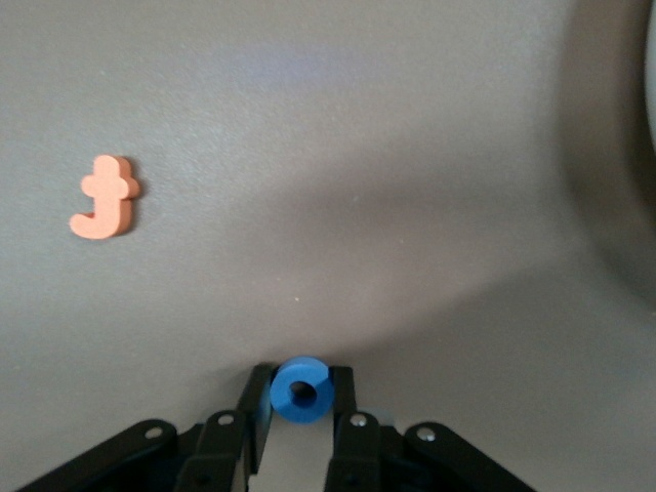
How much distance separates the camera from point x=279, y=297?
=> 15.3 centimeters.
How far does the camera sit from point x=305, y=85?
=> 14.1 centimeters.
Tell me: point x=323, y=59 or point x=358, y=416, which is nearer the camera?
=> Point x=358, y=416.
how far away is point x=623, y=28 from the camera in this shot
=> 13.3 centimeters.
